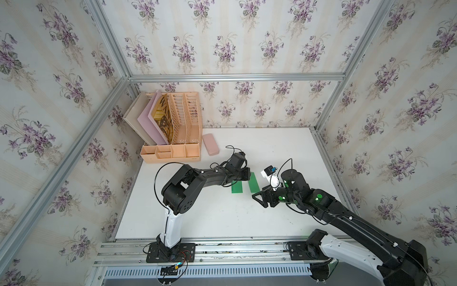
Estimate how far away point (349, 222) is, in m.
0.479
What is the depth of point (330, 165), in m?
1.065
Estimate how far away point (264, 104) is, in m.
1.144
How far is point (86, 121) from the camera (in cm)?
70.3
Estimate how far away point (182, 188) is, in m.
0.542
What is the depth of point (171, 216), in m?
0.549
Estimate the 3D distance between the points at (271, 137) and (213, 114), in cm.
42.3
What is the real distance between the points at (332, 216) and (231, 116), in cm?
86.4
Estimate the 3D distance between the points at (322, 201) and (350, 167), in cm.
58.9
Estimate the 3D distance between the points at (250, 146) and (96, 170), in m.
0.814
